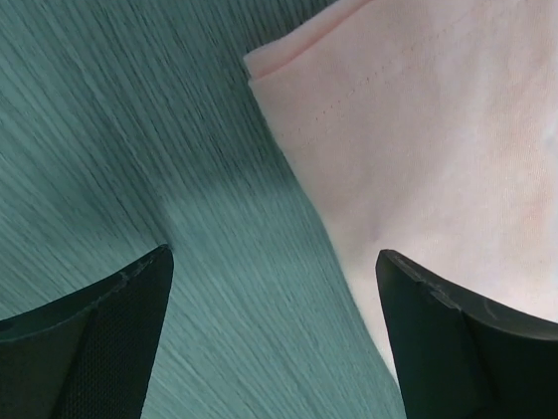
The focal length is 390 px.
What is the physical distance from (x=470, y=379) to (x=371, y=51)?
0.101 m

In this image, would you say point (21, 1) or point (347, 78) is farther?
point (347, 78)

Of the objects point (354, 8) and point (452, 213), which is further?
point (452, 213)

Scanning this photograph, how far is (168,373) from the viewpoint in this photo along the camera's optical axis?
0.189 m

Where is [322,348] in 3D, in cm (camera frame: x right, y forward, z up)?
(2.3, 20.0, -7.2)

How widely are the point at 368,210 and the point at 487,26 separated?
78 mm

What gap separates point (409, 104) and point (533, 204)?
0.283 feet

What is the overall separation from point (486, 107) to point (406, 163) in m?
0.036

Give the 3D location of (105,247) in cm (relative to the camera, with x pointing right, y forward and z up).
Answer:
(-6.5, 14.8, -1.4)

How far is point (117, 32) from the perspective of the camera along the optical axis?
0.373 feet

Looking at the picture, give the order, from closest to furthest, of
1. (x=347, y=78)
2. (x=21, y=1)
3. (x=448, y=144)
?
(x=21, y=1)
(x=347, y=78)
(x=448, y=144)

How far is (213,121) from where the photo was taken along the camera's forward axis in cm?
13.2

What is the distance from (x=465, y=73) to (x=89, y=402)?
15.1 cm

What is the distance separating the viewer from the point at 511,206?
0.572 ft

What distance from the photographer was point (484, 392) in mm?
72

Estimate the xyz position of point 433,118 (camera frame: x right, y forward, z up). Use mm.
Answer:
(58, 145, 34)

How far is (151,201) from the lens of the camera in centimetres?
14.2

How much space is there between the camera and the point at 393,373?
0.724 feet

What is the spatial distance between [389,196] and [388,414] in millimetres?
161

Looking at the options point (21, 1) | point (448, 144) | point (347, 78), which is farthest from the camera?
point (448, 144)

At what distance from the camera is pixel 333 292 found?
0.181 metres

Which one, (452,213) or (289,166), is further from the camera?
(452,213)

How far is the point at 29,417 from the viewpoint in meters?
0.065
